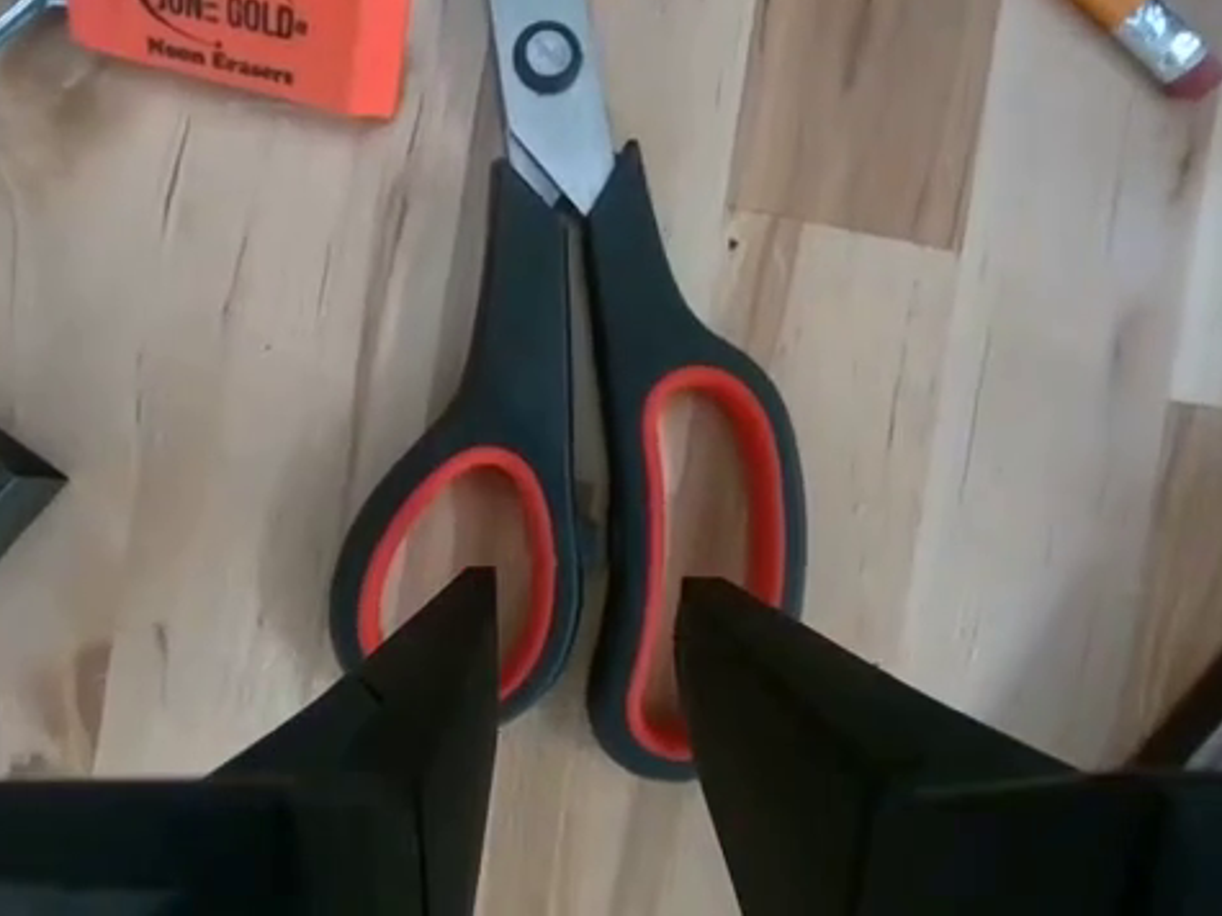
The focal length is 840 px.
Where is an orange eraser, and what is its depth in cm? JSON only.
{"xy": [304, 45], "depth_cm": 12.6}
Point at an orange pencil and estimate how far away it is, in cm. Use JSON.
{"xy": [1138, 32], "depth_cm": 14.1}
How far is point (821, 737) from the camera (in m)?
0.06
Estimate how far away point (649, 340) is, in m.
0.13
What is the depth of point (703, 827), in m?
0.14
